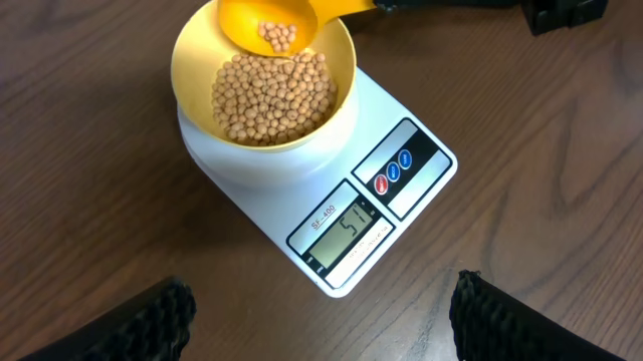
Input: How far do the fingertips need to slide left or right to match up with the scale at [403, 159] (centimetres)?
Output: 6.4 to the right
Input: how much sideways and how much vertical for the gripper to target the bowl at [191, 61]
I need it in centimetres.
Output: 9.1 to the left / 4.8 up
Input: Approach-axis distance from fingertips to the scale at [403, 159], please. I need it in centimetres. Number only.
Output: 17.6
Input: How far is it, along the gripper's heading, from the fingertips to the bowl at [191, 61] (centimetres)? Number only.
Output: 16.4
